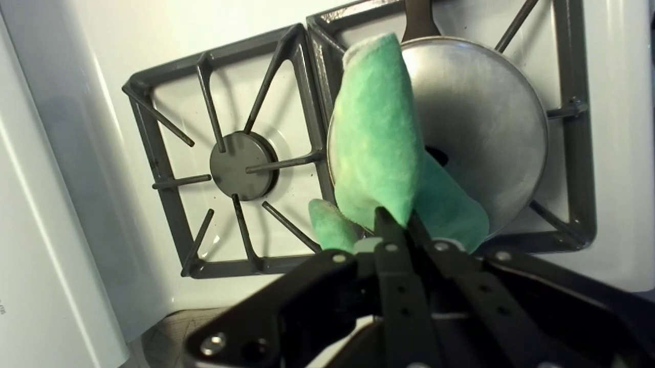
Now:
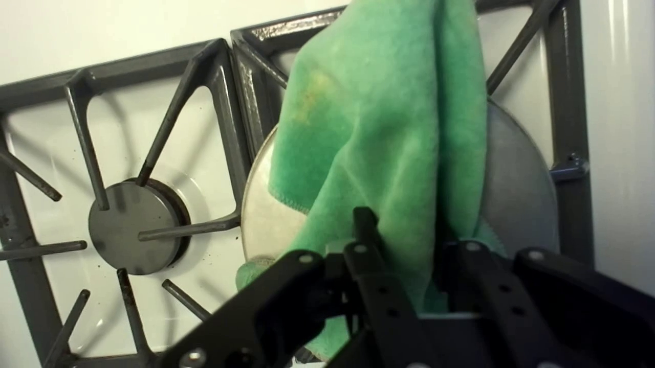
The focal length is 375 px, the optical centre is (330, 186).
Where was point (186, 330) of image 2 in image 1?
[277, 242]
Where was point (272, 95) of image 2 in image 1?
[336, 63]
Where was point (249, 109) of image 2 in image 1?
[320, 75]
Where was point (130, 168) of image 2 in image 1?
[235, 124]
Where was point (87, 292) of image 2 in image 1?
[212, 211]
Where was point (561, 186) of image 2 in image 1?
[566, 124]
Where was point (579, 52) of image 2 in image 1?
[579, 13]
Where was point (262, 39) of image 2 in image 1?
[328, 21]
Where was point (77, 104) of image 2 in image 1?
[203, 77]
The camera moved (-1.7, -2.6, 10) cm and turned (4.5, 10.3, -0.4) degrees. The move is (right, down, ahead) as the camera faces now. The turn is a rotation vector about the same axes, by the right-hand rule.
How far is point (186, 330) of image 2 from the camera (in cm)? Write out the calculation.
In image 1: (277, 242)
Lens distortion: small
With the camera's turn undone = (277, 242) rotated by (-4.5, -10.3, 0.4) degrees = (204, 275)
Disparity in y = 275 − 330 = -55 px
Pixels from centre = 275 − 186 = 89 px
Depth = (focal length × move down − pixels from centre × move ahead) ÷ disparity = (375 × (-2.6) − 89 × 10) ÷ (-55) = (-975 − 890) ÷ (-55) = -1865 ÷ (-55) = 33.9 cm
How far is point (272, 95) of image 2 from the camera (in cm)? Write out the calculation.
In image 1: (336, 63)
Lens distortion: small
With the camera's turn undone = (336, 63) rotated by (-4.5, -10.3, 0.4) degrees = (269, 93)
Disparity in x = 269 − 272 = -3 px, too small to triangulate
Estimated depth ≈ 27.6 cm
